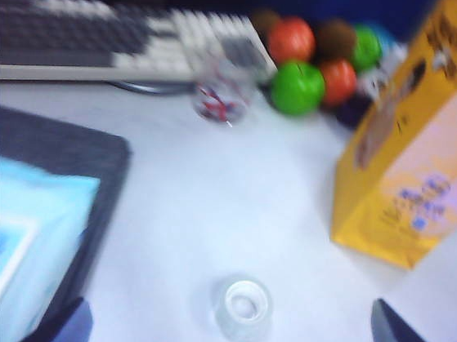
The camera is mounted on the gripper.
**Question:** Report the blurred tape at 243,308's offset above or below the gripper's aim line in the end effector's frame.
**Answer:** down by 19.1 cm

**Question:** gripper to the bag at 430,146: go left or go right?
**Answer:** right

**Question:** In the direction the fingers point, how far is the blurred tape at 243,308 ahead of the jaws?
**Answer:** 15.0 cm

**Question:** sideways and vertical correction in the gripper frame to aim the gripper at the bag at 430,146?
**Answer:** right by 14.4 cm, down by 6.4 cm

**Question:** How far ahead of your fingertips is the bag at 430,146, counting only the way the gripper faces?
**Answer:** 21.1 cm

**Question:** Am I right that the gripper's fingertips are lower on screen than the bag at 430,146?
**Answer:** yes

